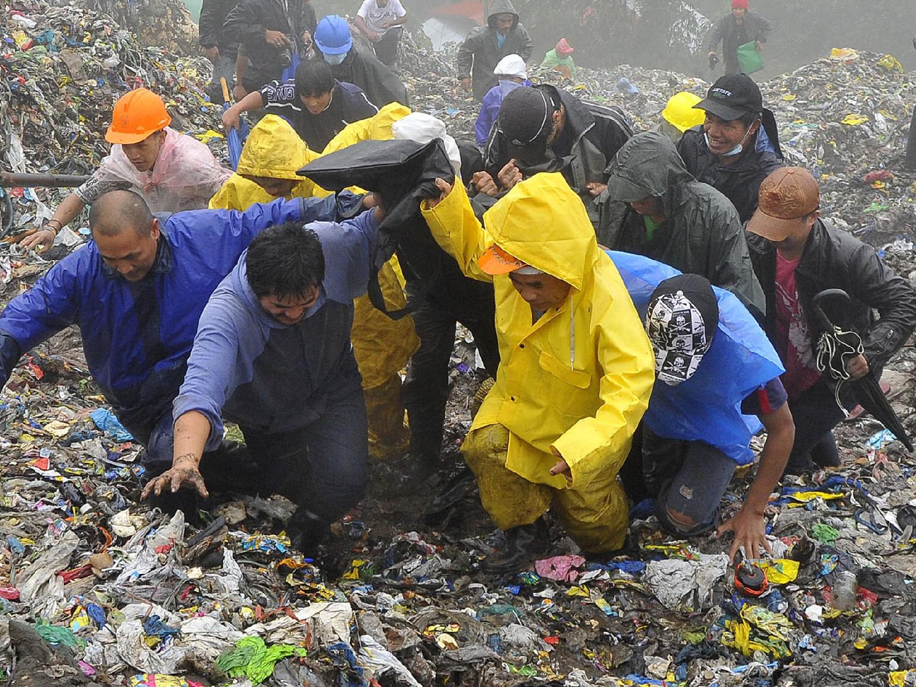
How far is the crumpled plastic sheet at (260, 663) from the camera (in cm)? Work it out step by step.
Edge pixels: (215, 666), (305, 651)
True size ≈ 26.8 cm
Size in the image = √((305 − 215)² + (666 − 651)²) = 91 px
Focal length ≈ 870 px
Depth = focal length × true size ÷ size in the image = 870 × 26.8 ÷ 91 = 256.2 cm
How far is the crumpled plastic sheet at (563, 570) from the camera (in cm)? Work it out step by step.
Edge pixels: (535, 562), (582, 565)
True size ≈ 20.3 cm
Size in the image = √((582 − 535)² + (565 − 562)²) = 47 px
Depth = focal length × true size ÷ size in the image = 870 × 20.3 ÷ 47 = 375.8 cm
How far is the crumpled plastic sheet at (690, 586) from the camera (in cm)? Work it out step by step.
Edge pixels: (642, 578), (727, 569)
True size ≈ 33.9 cm
Size in the image = √((727 − 642)² + (578 − 569)²) = 85 px
Depth = focal length × true size ÷ size in the image = 870 × 33.9 ÷ 85 = 347.0 cm
